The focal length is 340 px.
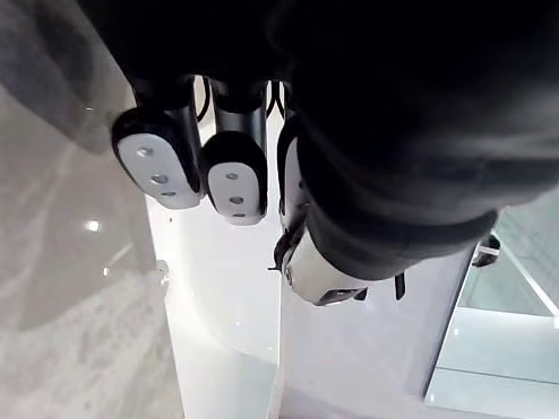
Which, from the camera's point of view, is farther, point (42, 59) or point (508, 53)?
point (42, 59)

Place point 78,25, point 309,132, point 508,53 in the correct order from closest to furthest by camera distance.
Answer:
1. point 508,53
2. point 309,132
3. point 78,25

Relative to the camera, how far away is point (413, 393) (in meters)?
0.711

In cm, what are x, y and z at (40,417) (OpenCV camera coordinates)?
(-6.1, 5.3, 8.6)

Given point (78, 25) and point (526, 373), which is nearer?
point (78, 25)

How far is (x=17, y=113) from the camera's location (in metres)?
0.077

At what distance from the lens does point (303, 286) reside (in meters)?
0.105

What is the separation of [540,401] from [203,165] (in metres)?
1.030

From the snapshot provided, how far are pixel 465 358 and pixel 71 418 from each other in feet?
2.995

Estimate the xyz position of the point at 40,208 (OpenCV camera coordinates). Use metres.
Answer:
(-0.057, 0.000, 0.084)

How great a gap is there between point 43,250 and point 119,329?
3.8 cm

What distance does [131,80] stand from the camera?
85 millimetres

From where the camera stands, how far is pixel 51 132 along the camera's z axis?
8.5 centimetres

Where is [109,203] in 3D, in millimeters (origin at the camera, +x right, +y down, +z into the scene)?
(-49, -1, 102)

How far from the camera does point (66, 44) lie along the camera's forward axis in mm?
88

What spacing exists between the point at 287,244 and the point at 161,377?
0.076 metres

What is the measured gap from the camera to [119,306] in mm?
109

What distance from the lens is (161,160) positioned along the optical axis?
98 millimetres

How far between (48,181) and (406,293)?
24.70 inches

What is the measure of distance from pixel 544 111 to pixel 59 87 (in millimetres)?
99

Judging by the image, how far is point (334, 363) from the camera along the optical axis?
0.701 metres

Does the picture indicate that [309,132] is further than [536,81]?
Yes

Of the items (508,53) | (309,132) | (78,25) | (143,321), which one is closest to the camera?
(508,53)
